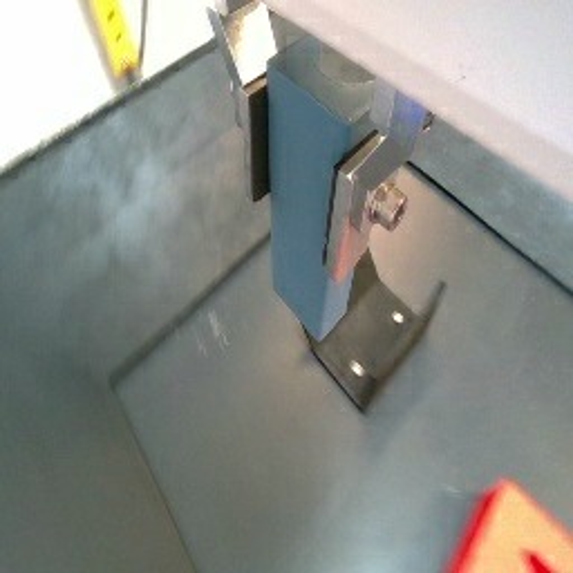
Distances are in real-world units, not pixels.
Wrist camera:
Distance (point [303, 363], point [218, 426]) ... 11.3 cm
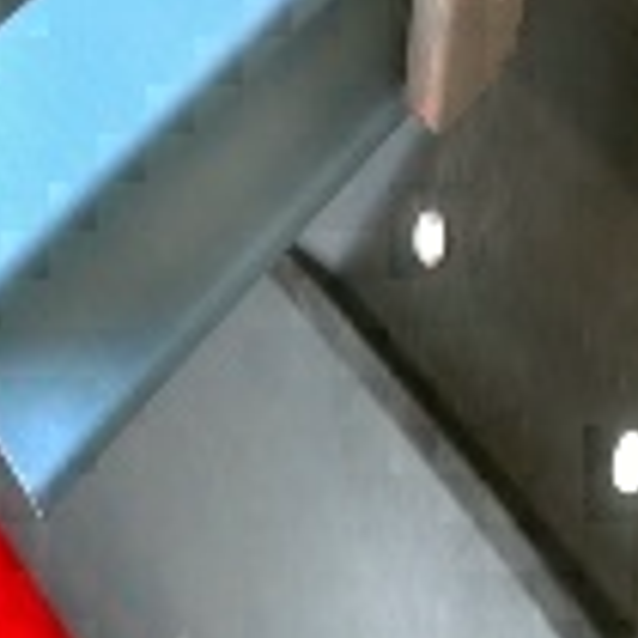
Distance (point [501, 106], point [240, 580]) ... 14.0 cm
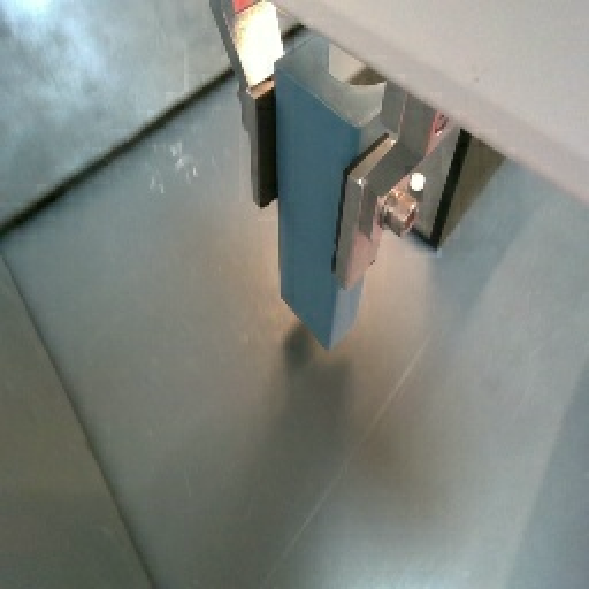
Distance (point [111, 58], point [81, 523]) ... 25.8 cm
